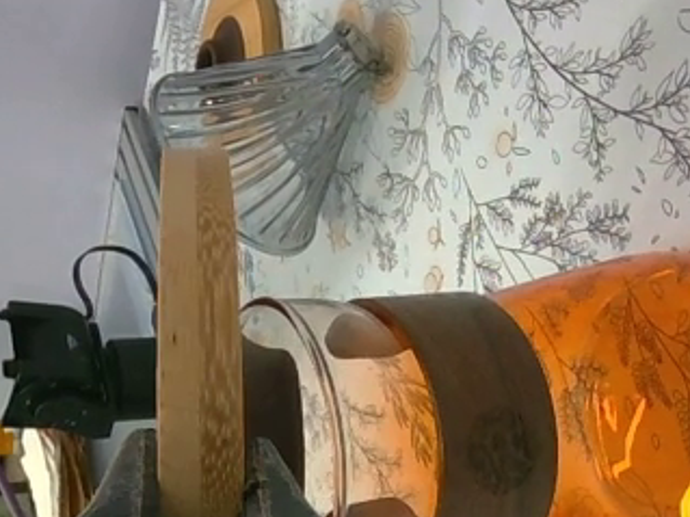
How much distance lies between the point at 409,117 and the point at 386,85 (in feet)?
0.09

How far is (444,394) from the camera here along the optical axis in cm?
18.1

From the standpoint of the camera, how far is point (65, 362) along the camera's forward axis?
1.800 feet

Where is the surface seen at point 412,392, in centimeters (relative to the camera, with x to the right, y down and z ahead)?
(1.4, 2.8, 17.9)

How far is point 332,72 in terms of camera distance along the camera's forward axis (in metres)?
0.39

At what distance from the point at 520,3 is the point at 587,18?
0.04 m

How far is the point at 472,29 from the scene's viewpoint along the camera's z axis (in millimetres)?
344

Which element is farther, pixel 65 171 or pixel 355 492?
pixel 65 171

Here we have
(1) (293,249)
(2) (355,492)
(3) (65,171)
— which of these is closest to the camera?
(2) (355,492)

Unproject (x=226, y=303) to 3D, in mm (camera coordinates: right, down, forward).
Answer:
(-17, 7, 123)

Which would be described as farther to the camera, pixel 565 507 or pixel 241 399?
pixel 565 507

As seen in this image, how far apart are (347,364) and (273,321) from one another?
0.02m

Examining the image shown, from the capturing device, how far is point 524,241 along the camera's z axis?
1.041ft

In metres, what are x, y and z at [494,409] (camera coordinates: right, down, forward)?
(0.031, 0.032, 0.184)

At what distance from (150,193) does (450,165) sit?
0.45m

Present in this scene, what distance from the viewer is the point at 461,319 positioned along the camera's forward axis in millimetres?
198

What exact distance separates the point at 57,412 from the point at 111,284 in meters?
0.36

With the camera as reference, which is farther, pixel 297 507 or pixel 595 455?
pixel 595 455

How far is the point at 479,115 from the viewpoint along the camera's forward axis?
13.42 inches

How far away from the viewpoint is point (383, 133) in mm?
402

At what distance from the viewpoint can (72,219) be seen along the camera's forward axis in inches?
34.76

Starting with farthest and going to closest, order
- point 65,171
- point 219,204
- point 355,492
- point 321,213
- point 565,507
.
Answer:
point 65,171
point 321,213
point 565,507
point 355,492
point 219,204

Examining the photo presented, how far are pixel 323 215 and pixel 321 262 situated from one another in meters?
0.03
